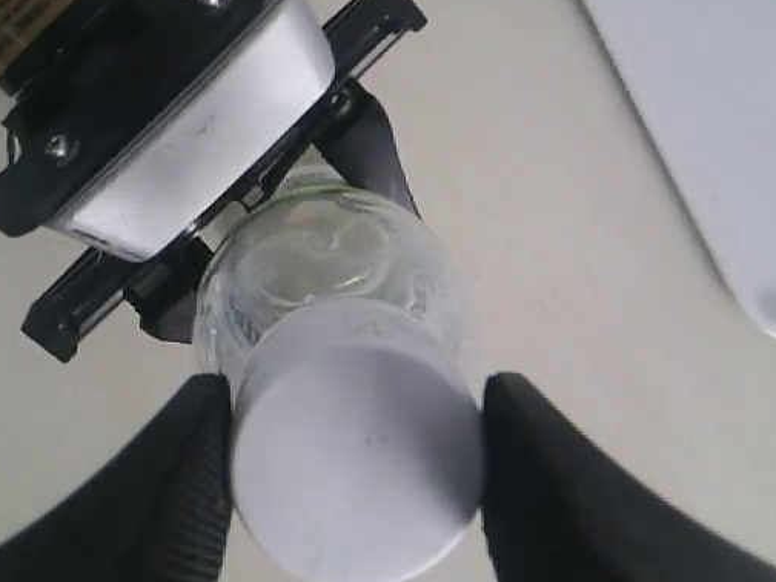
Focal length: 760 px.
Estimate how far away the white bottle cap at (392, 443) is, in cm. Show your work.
Actual size ≈ 3.4 cm
Opposite edges: (232, 443), (481, 443)
Size in pixels = 481 − 232 = 249 px
Distance = focal length × actual size ÷ size in pixels = 760 × 3.4 ÷ 249 = 10.4 cm
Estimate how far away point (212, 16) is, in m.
0.16
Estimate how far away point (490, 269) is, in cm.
33.1
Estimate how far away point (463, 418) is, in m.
0.10
